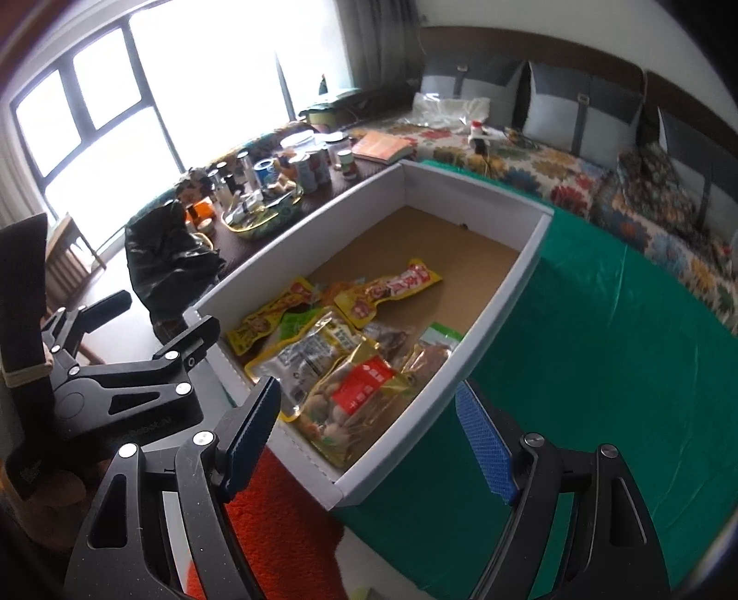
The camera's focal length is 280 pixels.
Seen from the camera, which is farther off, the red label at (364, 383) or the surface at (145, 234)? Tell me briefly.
The surface at (145, 234) sits farther back.
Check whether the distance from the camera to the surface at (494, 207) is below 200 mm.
Nope
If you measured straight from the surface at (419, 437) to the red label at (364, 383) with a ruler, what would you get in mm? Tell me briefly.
Roughly 95 mm in a straight line.
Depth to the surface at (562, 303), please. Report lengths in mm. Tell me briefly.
Estimated at 375 mm.
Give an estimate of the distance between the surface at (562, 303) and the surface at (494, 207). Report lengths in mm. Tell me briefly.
Somewhere around 197 mm.
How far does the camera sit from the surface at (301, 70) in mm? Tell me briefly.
Looks like 2394 mm.
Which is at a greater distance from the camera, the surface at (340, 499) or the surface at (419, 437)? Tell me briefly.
The surface at (419, 437) is the farther one.
